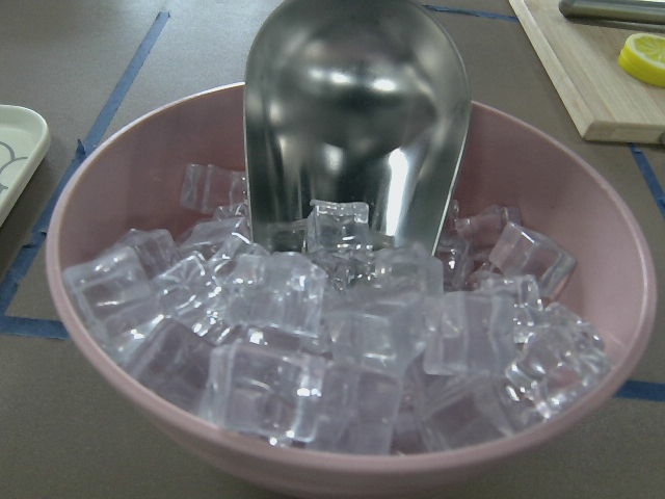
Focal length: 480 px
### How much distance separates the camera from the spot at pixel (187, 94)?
365mm.

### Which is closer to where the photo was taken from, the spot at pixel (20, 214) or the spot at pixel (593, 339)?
The spot at pixel (593, 339).

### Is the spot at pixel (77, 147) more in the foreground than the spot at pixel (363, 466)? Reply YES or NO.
NO.

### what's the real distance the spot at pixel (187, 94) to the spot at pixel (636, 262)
316mm.

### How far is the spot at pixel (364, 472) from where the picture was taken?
121mm.

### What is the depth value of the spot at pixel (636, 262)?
173mm.

